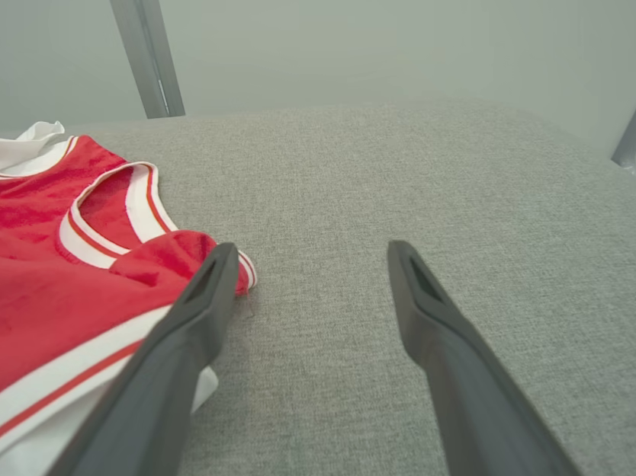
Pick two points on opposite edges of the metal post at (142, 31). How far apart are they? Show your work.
Actual size ≈ 7.4 cm
Edge pixels: (121, 37), (164, 26)
Size in pixels = √((164 − 121)² + (37 − 26)²) = 44 px
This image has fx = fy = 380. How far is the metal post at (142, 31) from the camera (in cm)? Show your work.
Distance from the camera = focal length × actual size / size in pixels = 380 × 7.4 / 44 = 63.9 cm
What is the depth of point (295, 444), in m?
0.150
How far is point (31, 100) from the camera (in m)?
0.675
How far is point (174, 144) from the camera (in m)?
0.345
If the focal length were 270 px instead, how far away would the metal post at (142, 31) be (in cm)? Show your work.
Distance from the camera = focal length × actual size / size in pixels = 270 × 7.4 / 44 = 45.4 cm
